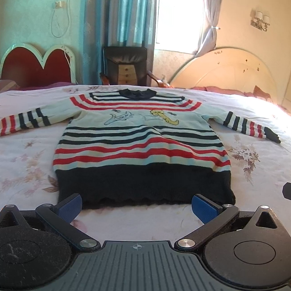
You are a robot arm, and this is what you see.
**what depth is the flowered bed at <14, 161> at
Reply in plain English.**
The photo places the flowered bed at <14, 161> at a depth of 0.300 meters.

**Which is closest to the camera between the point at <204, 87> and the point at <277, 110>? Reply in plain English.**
Looking at the point at <204, 87> and the point at <277, 110>, what sits nearer the lens is the point at <277, 110>.

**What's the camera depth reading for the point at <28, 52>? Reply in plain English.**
Relative to the camera, the point at <28, 52> sits at a depth of 1.323 meters.

